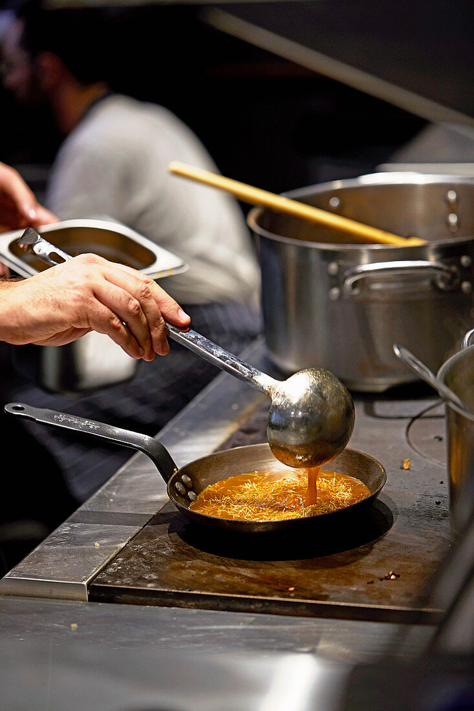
the wooden spoon handle near x=291, y=207 depth (from camera): 5.3 feet.
spatial distance the wooden spoon handle near x=291, y=207 to the point at x=221, y=409: 0.9 feet.
distance from camera to the metal frying pan: 4.3 feet.
